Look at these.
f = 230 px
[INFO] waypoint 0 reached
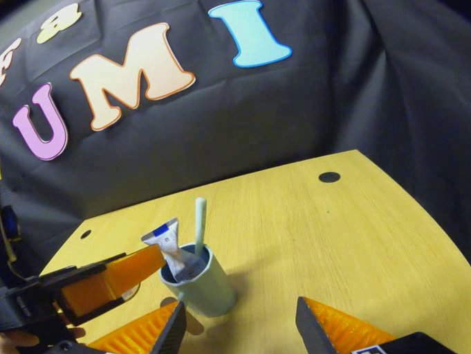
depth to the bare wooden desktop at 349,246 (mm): 301
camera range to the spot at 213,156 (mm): 695
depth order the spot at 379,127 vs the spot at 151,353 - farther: spot at 379,127
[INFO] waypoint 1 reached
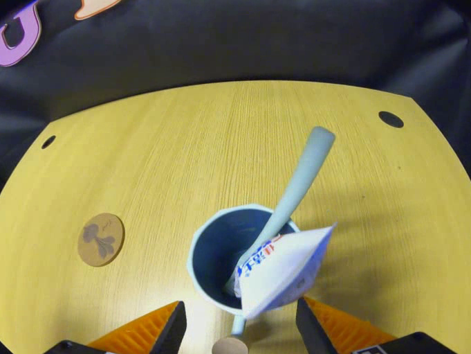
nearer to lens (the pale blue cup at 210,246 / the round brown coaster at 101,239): pale blue cup
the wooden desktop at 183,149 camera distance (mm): 349
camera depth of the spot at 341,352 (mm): 59
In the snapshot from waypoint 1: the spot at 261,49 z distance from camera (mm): 424
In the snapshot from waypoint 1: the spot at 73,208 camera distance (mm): 305
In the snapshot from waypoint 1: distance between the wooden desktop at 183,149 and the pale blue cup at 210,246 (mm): 234
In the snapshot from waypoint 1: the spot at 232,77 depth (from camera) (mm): 498
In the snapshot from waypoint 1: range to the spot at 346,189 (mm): 264
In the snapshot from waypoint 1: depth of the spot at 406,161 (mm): 287
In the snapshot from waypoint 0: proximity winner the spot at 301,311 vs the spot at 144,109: spot at 301,311
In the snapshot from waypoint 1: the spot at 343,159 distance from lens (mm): 300
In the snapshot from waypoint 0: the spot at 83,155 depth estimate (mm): 652
